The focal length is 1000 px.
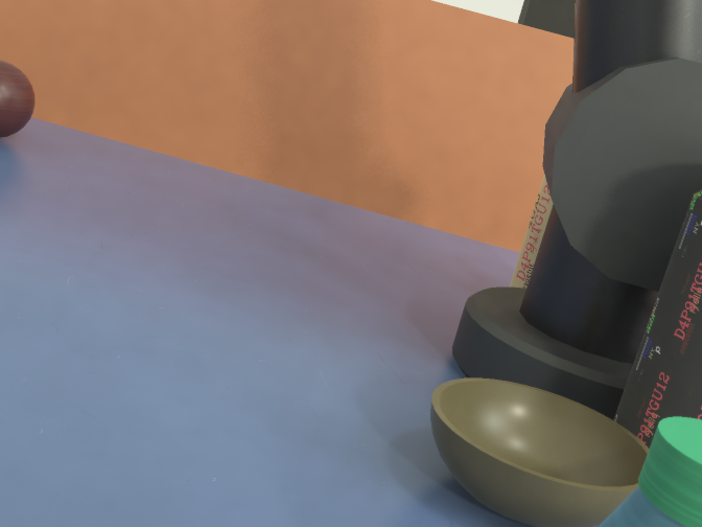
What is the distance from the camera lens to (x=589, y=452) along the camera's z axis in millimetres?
428

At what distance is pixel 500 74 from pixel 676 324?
63.2cm

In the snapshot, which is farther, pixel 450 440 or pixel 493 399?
pixel 493 399

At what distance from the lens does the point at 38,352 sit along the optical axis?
42.4 cm

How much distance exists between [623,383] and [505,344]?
60 millimetres

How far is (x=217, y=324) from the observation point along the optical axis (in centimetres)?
51.0

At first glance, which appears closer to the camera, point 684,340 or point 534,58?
point 684,340

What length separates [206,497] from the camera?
0.347 metres

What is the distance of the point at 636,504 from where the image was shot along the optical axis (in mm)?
208

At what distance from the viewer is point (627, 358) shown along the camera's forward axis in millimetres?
505

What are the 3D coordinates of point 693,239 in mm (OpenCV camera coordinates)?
(139, -10, 405)

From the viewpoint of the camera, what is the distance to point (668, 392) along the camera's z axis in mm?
407

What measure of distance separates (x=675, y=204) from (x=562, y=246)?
0.066 m

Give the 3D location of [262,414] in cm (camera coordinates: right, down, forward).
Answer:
(-3.7, 6.4, 42.2)

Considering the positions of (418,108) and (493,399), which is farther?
(418,108)

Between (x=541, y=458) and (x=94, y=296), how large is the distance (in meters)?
0.233

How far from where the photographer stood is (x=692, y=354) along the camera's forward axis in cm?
39.9
